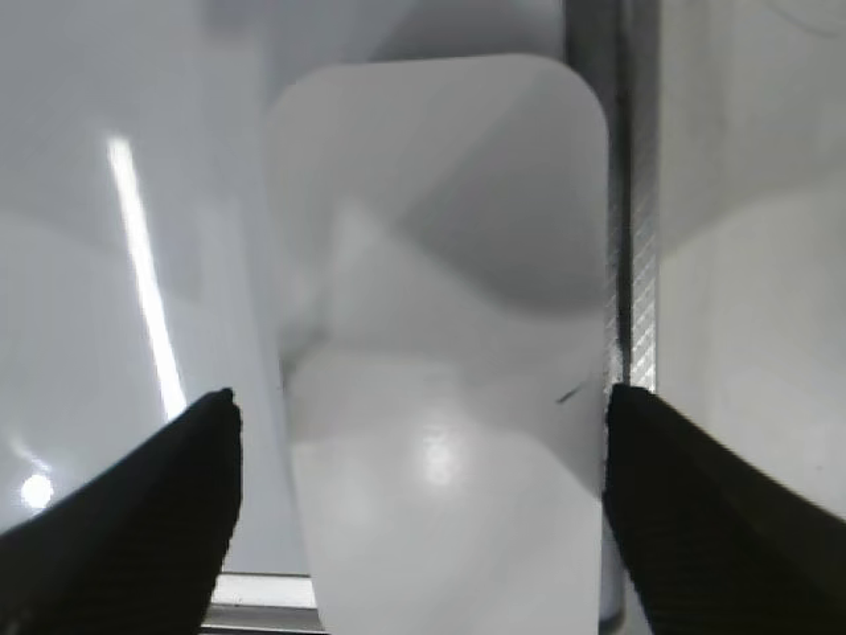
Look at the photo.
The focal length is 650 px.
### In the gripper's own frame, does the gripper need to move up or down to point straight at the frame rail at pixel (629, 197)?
up

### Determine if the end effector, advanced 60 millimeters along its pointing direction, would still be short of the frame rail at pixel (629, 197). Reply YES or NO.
NO

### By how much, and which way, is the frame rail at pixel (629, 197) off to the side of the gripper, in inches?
1.8 inches right

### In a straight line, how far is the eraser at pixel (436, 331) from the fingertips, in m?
~0.019 meters

